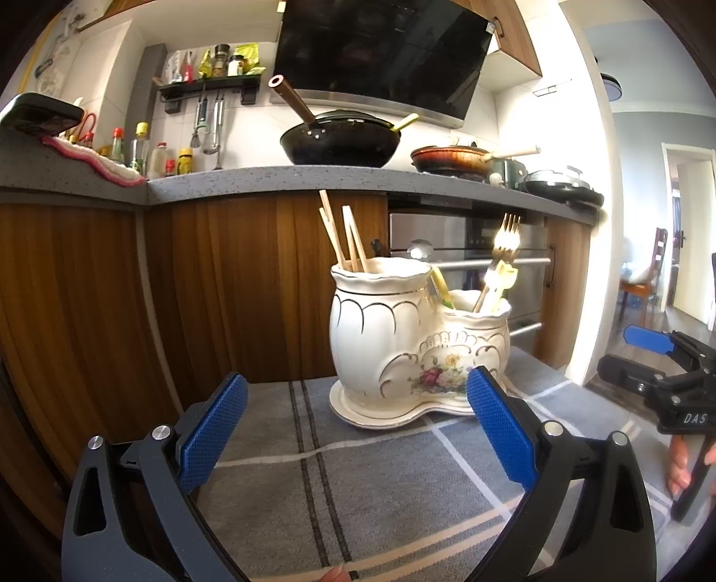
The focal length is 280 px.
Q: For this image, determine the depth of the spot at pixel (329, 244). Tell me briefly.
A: Approximately 499 mm.
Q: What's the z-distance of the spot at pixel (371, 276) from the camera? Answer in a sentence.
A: The spot at pixel (371, 276) sits about 200 mm away.
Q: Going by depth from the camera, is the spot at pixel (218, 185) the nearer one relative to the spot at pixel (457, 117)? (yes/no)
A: yes
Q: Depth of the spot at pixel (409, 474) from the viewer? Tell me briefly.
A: Somewhere near 187 mm.
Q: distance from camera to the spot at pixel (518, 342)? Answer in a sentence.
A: The camera is 785 mm from the spot at pixel (518, 342).
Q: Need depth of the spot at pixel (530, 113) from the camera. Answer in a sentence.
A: That's 979 mm.
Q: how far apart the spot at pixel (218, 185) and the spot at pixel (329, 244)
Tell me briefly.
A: About 227 mm apart.
